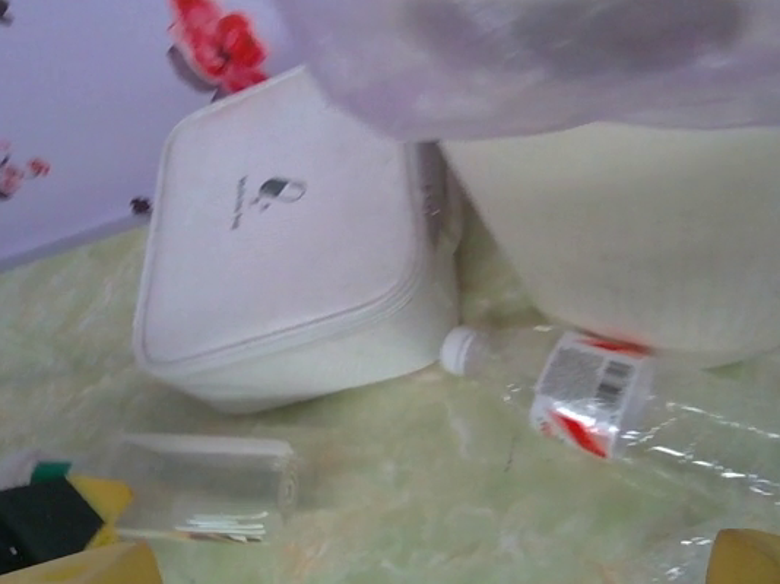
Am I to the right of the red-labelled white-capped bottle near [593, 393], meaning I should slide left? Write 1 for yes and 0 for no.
0
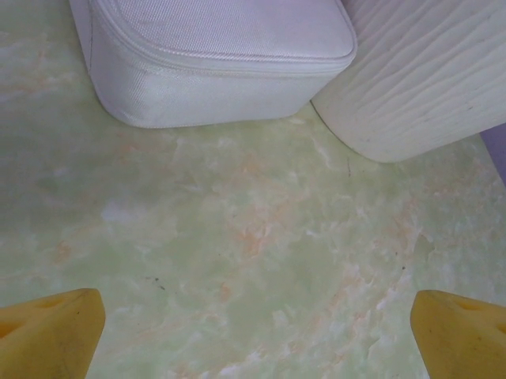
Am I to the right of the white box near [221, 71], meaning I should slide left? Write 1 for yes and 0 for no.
1
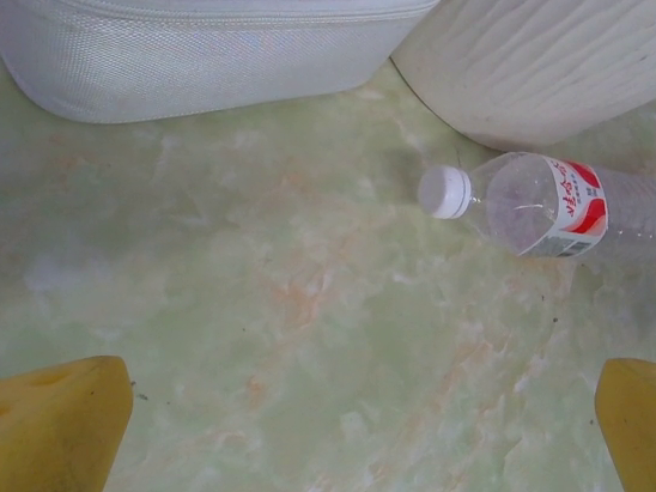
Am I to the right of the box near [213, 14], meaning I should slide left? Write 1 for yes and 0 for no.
1
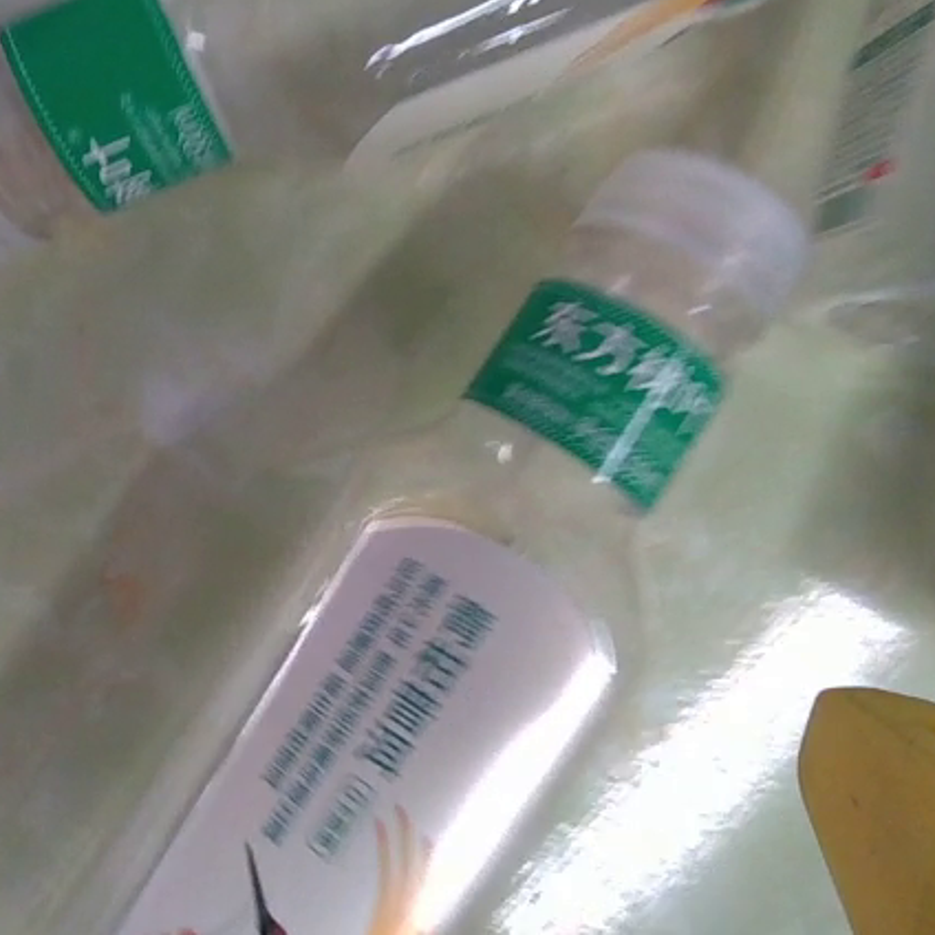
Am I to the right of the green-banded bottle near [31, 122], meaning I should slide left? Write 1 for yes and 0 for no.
1
